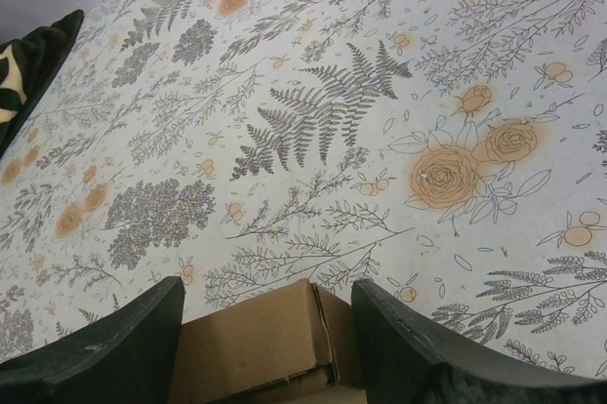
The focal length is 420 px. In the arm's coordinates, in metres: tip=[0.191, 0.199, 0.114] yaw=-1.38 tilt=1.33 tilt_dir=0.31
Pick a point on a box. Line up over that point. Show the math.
Box: pixel (268, 373)
Spot straight below the gripper: (364, 345)
Offset right in the picture ≈ 0.007 m (measured parallel to the ground, though from here the point appears left of the landing spot)
Offset up in the picture ≈ -0.030 m
Picture right, in the arm's axes = (cos(yaw), sin(yaw)) = (cos(-1.38), sin(-1.38)) = (0.190, -0.982)
Picture up, in the arm's axes = (-sin(yaw), cos(yaw)) = (0.982, 0.190)
Move = offset right × picture right + offset up × picture up = 0.007 × (0.190, -0.982) + (-0.030) × (0.982, 0.190) = (-0.028, -0.013) m
Goal = tip + move = (0.191, 0.199) + (-0.028, -0.013) = (0.163, 0.186) m
Distance to move = √((-0.028)² + (-0.013)²) = 0.031 m
Lined up to begin with (within 0.02 m)? 0.031 ≥ 0.02, so no
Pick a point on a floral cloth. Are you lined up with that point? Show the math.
Floral cloth: pixel (421, 145)
Spot straight below the gripper: (364, 345)
Offset right in the picture ≈ 0.050 m
Offset up in the picture ≈ 0.123 m
Picture right, in the arm's axes = (cos(yaw), sin(yaw)) = (cos(-1.38), sin(-1.38)) = (0.190, -0.982)
Picture up, in the arm's axes = (-sin(yaw), cos(yaw)) = (0.982, 0.190)
Move = offset right × picture right + offset up × picture up = 0.050 × (0.190, -0.982) + 0.123 × (0.982, 0.190) = (0.130, -0.026) m
Goal = tip + move = (0.191, 0.199) + (0.130, -0.026) = (0.321, 0.173) m
Distance to move = √(0.130² + (-0.026)²) = 0.133 m
Lined up (within 0.02 m)? 0.133 ≥ 0.02, so no
